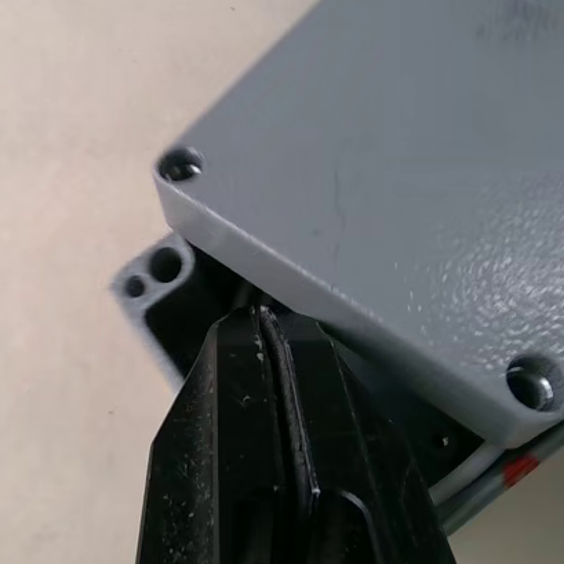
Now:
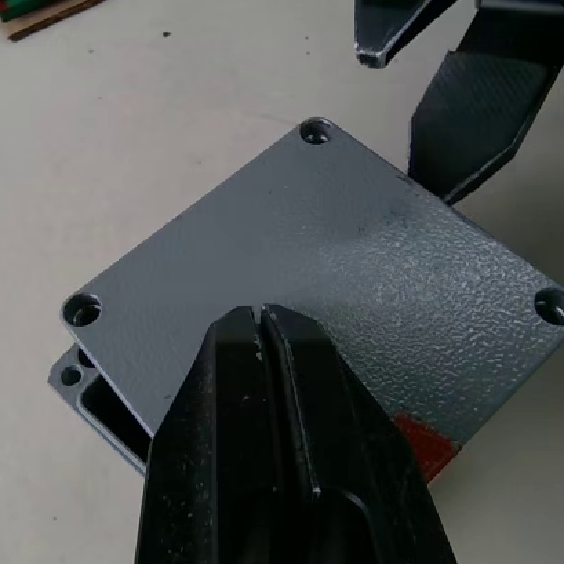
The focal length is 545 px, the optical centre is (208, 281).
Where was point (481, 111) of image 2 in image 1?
out of view
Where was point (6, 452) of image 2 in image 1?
[69, 330]
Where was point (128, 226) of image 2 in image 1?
hidden
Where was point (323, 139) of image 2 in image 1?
moved
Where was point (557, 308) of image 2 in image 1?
on the gripper
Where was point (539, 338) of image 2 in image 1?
moved
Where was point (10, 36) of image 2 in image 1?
out of view
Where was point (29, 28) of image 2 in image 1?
out of view
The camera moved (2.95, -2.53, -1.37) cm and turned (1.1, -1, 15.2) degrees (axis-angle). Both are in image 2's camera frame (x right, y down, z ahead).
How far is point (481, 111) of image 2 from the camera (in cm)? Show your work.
Same point in image 1: out of view, so can't triangulate
Estimated depth: about 13.5 cm
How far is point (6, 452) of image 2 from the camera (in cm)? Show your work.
Same point in image 1: (69, 330)
Lens distortion: small
Without the rotation = (69, 330) rotated by (-1.1, 1, -15.2) degrees = (98, 374)
Shift in x = 98 - 6 = 92 px
Pixels from centre = 98 - 208 = -110 px
Depth = (focal length * move right - pixels from centre * move ahead) / shift = (545 * 2.95 - (-110) * (-1.37)) / 92 = (1607.75 - 150.7) / 92 = 1457.05 / 92 = 15.8 cm
